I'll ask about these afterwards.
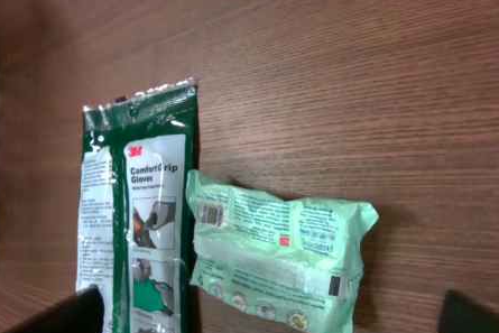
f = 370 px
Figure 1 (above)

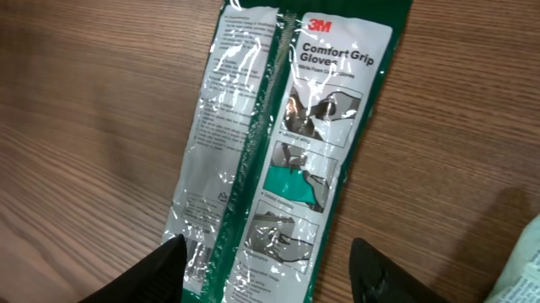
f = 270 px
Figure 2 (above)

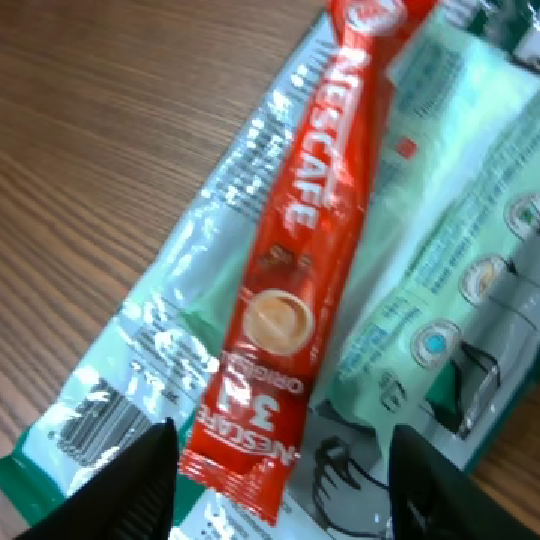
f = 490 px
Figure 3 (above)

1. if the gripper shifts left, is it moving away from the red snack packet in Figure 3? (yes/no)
No
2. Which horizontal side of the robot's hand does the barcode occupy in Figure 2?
left
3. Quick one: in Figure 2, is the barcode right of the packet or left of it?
left
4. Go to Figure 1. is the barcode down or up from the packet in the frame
up
